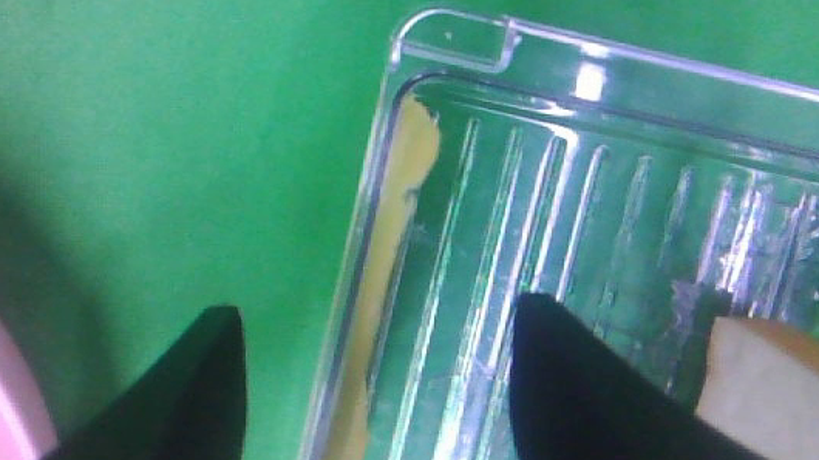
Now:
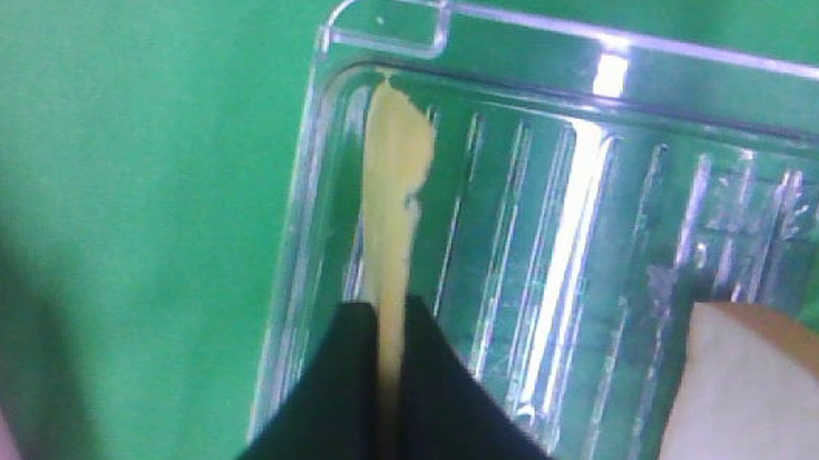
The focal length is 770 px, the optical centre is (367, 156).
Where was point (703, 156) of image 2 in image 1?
[726, 179]
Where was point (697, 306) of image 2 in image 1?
[718, 321]
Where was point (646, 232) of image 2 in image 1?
[671, 249]
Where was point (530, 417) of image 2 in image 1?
hidden
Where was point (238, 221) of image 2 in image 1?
[282, 223]
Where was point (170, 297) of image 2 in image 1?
[212, 295]
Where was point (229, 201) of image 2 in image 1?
[274, 203]
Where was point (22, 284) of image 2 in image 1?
[68, 278]
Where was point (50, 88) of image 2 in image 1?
[108, 87]
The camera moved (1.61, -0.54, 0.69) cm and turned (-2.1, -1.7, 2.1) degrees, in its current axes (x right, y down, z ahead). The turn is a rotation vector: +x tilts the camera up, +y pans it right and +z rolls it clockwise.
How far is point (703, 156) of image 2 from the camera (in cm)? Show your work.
Same point in image 1: (726, 179)
Lens distortion: small
With the camera's turn undone = (726, 179) rotated by (2.1, 1.7, -2.1) degrees = (754, 137)
Parallax in x = 754 - 703 = 51 px
Pixels from centre = 754 - 367 = 387 px
Depth = (focal length * move right - pixels from centre * move ahead) / parallax = (770 * 1.61 - 387 * 0.69) / 51 = (1239.7 - 267.03) / 51 = 972.67 / 51 = 19.1 cm
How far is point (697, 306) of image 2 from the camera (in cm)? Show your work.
Same point in image 1: (718, 321)
Lens distortion: small
With the camera's turn undone = (718, 321) rotated by (2.1, 1.7, -2.1) degrees = (749, 280)
Parallax in x = 749 - 697 = 52 px
Pixels from centre = 749 - 367 = 382 px
Depth = (focal length * move right - pixels from centre * move ahead) / parallax = (770 * 1.61 - 382 * 0.69) / 52 = (1239.7 - 263.58) / 52 = 976.12 / 52 = 18.8 cm
